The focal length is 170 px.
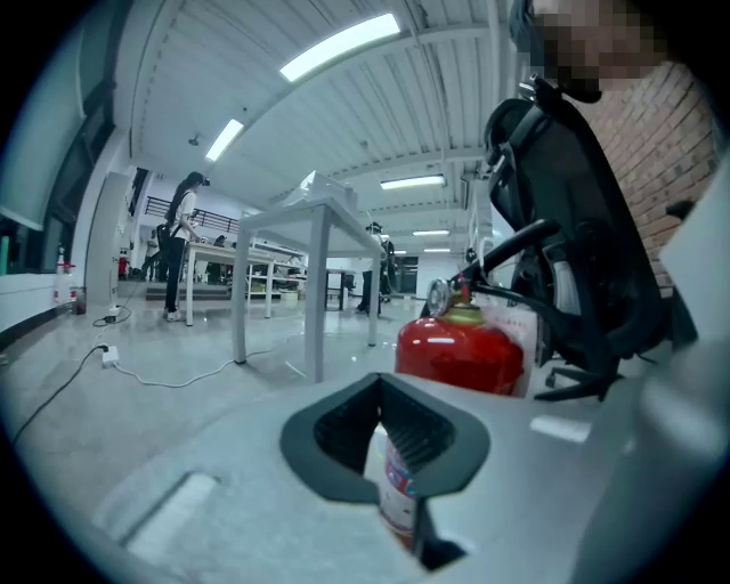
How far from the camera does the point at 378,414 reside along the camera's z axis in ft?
0.315

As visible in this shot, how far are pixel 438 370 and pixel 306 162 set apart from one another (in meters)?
3.994

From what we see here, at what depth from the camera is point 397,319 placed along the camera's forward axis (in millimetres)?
2422

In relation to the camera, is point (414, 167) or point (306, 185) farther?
point (414, 167)

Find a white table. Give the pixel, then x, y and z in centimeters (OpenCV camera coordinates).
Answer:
(314, 262), at (-20.5, -8.9, 57.7)

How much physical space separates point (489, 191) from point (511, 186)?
13.3 cm

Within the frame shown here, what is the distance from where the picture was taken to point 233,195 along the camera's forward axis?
3.723m

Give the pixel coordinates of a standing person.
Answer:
[180, 245]

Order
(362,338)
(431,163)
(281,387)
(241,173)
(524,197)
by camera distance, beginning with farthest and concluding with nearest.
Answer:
(241,173)
(431,163)
(362,338)
(281,387)
(524,197)

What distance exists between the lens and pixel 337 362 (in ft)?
3.071

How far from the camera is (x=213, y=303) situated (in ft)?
8.120

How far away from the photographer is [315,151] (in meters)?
2.553

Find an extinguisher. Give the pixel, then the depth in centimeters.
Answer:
[456, 357], 12.1 centimeters

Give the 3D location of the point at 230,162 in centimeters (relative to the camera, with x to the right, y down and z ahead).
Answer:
(-291.5, -258.6, 245.1)

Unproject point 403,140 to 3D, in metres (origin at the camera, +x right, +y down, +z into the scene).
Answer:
(0.488, -2.401, 2.273)

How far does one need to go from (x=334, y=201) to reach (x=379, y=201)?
4305mm

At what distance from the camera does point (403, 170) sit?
2984 millimetres

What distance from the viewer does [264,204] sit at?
437.2 cm

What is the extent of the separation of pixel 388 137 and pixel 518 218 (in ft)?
9.173

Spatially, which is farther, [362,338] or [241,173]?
[241,173]
